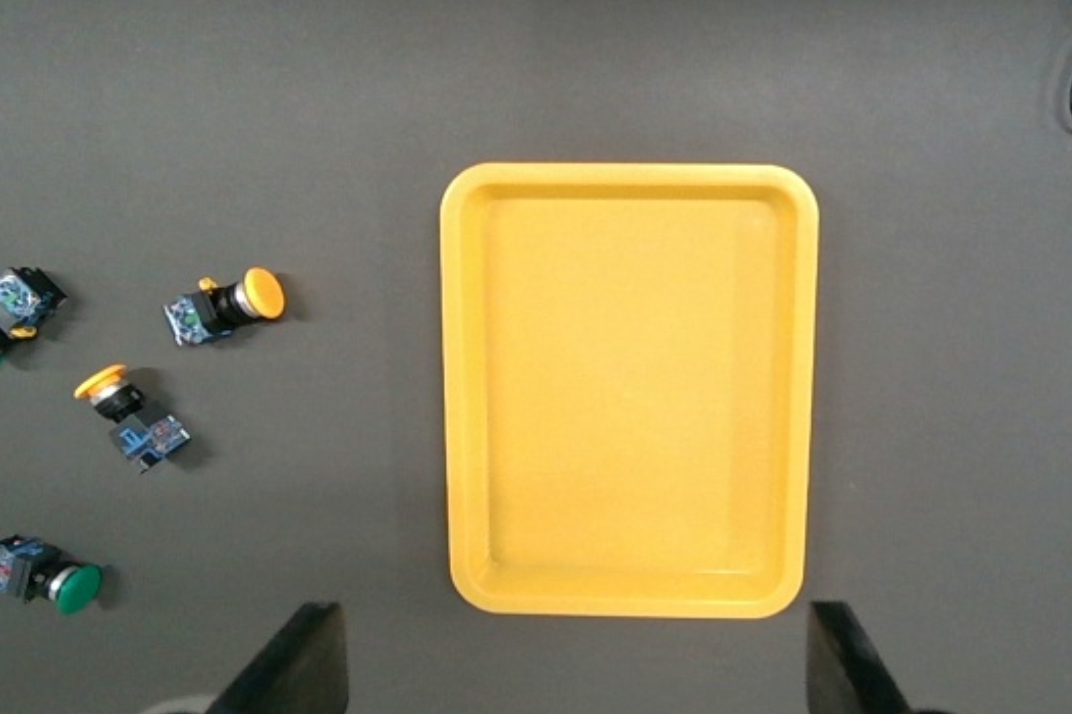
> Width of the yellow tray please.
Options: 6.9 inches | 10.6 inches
10.6 inches
